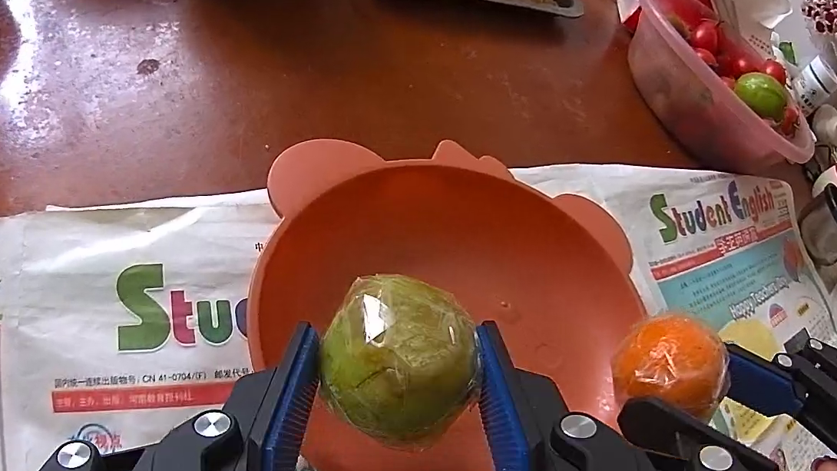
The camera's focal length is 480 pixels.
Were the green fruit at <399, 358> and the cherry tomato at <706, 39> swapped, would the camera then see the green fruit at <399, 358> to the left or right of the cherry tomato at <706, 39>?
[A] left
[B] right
[B]
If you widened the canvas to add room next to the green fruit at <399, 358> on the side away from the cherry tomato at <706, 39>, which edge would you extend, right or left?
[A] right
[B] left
[B]
